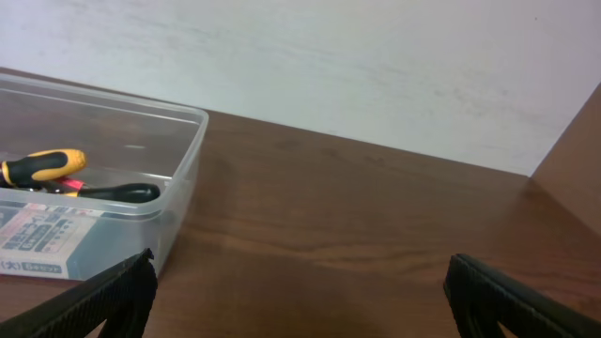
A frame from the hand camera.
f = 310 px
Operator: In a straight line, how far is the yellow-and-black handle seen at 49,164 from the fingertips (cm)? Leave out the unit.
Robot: 32.9
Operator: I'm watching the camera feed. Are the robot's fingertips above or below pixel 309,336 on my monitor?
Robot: above
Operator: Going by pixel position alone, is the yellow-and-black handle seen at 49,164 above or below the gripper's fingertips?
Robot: above
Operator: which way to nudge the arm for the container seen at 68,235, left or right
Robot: left
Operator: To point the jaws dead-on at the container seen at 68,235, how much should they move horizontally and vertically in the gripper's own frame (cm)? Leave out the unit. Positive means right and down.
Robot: [-20.0, 9.1]
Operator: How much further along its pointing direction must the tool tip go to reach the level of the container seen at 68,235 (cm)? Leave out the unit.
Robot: 14.1
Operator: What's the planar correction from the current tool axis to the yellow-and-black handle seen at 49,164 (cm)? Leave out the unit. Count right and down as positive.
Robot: [-25.2, 5.2]
